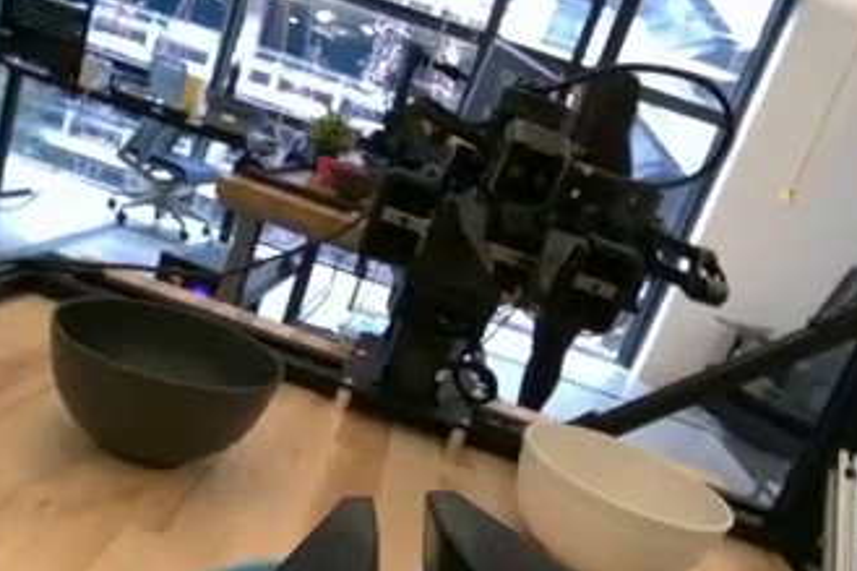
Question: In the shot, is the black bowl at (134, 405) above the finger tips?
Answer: yes

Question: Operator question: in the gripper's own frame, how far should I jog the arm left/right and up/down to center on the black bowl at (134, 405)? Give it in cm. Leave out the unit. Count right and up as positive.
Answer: (-11.8, -12.2)

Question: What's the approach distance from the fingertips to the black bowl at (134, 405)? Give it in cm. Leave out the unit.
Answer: 35.7

